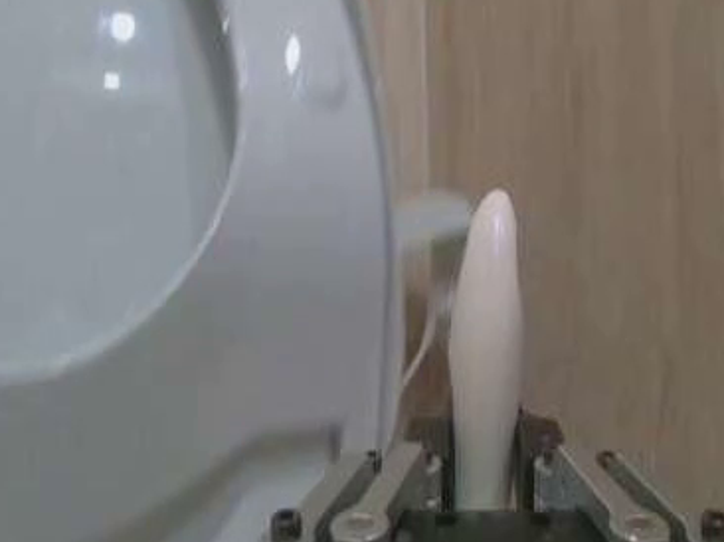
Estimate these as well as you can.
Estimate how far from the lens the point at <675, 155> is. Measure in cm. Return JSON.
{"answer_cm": 54.6}
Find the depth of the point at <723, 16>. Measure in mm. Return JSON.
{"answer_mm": 506}
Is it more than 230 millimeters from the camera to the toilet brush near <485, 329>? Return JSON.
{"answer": false}
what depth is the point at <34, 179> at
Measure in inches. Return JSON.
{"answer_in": 15.0}
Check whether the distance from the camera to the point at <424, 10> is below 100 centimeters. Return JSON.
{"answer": true}
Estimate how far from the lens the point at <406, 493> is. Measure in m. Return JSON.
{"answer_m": 0.148}
